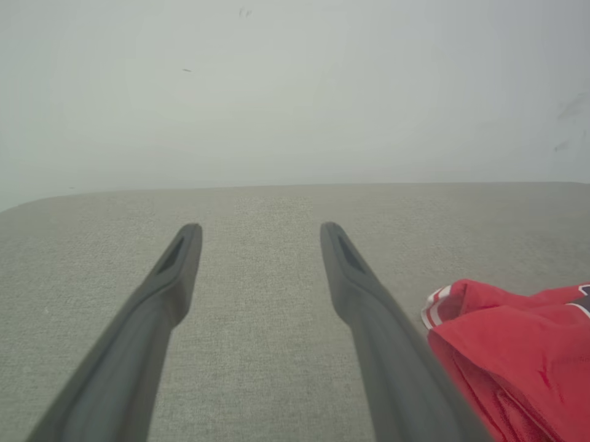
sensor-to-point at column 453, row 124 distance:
66 cm
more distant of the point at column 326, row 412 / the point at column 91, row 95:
the point at column 91, row 95
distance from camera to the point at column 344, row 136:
63 cm
